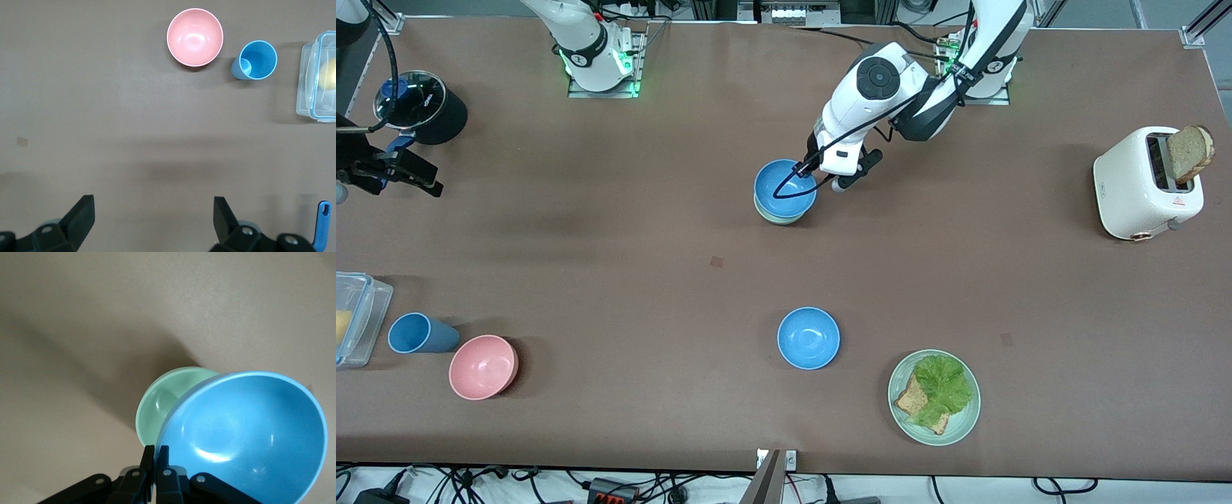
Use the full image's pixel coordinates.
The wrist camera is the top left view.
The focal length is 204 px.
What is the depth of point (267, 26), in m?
0.529
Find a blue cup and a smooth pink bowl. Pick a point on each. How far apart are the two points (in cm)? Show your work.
Blue cup: pixel (257, 60), depth: about 49.6 cm
Smooth pink bowl: pixel (194, 36), depth: about 51.8 cm
Offset across the image: about 16.6 cm
Depth offset = 51.8 - 49.6 = 2.2 cm
Distance = sqrt(offset across the image^2 + depth offset^2) = sqrt(16.6^2 + 2.2^2) = 16.7 cm
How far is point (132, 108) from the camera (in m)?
0.553
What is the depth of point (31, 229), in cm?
59.0
